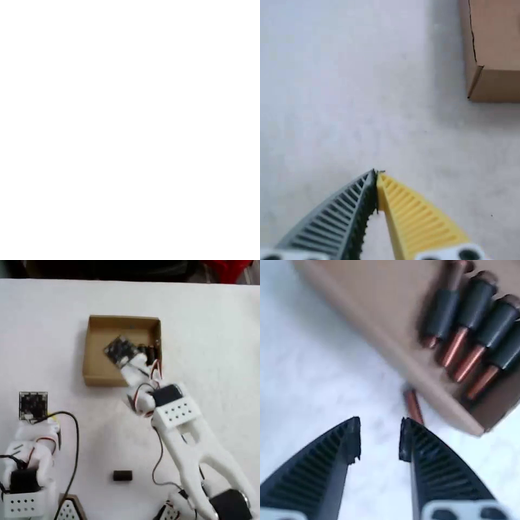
What's the distance to the loose bolt near [414, 407] from the camera position?
(A) 16.3 inches
(B) 7.8 inches
Answer:
(B)
The spot at pixel [374, 460] or the spot at pixel [306, 452]: which one is farther away from the camera?
(A) the spot at pixel [306, 452]
(B) the spot at pixel [374, 460]
Answer:
(B)
From the spot at pixel [387, 363], how far is the spot at pixel [382, 310]?
(A) 2.9 inches
(B) 1.5 inches
Answer:
(B)
Give the depth of the spot at pixel [382, 310] relative to the camera.
(A) 4.6 inches
(B) 1.5 inches
(C) 2.7 inches
(D) 8.0 inches
Answer:
(D)
distance from camera to the spot at pixel [445, 327]?
(A) 12.2 inches
(B) 7.7 inches
(C) 4.8 inches
Answer:
(B)
What's the 3D distance the spot at pixel [507, 328] to the loose bolt near [414, 407]?
(A) 3.3 inches
(B) 7.1 inches
(C) 1.6 inches
Answer:
(A)
